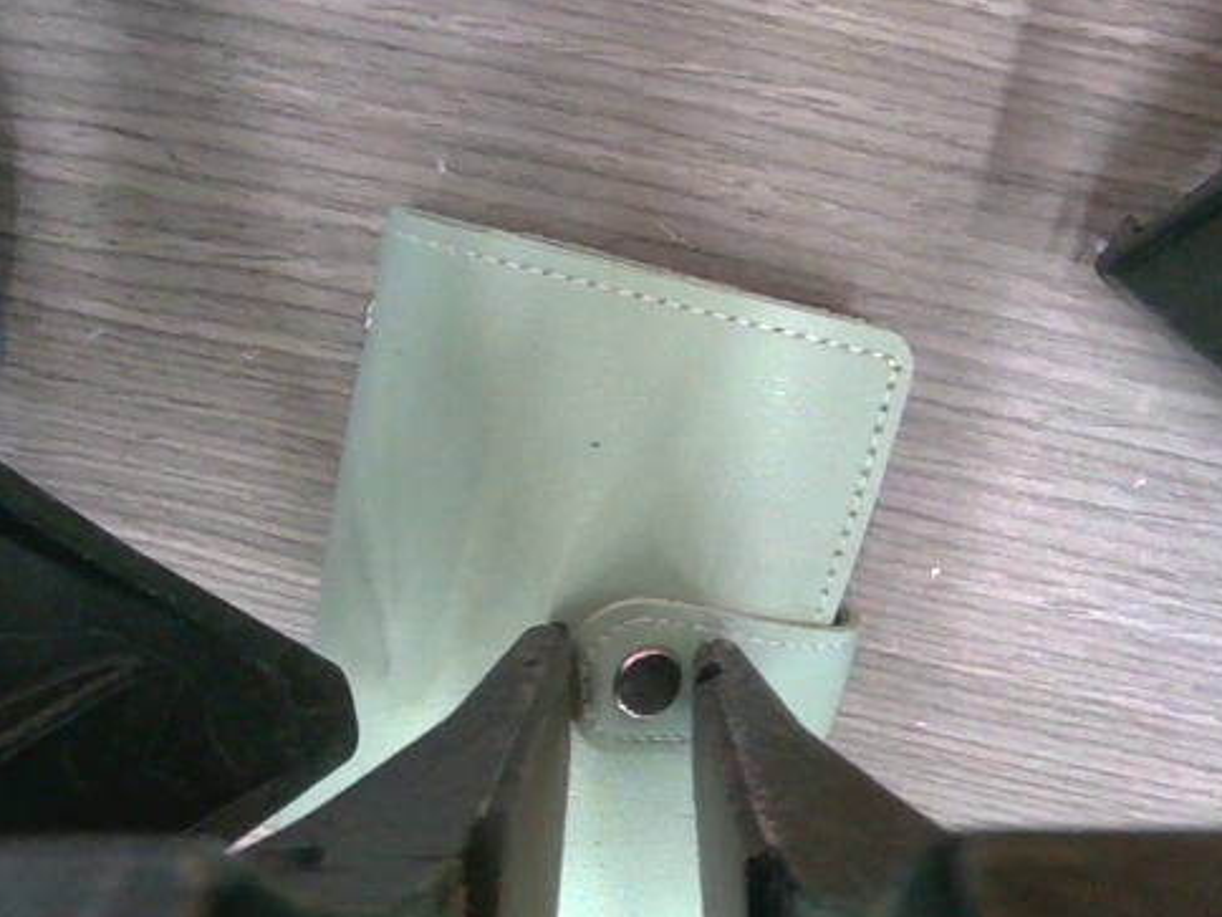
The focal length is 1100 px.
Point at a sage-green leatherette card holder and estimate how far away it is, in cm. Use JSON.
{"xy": [622, 430], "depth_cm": 14.4}
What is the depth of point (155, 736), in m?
0.12
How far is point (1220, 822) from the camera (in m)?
0.18
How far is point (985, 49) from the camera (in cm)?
15.1
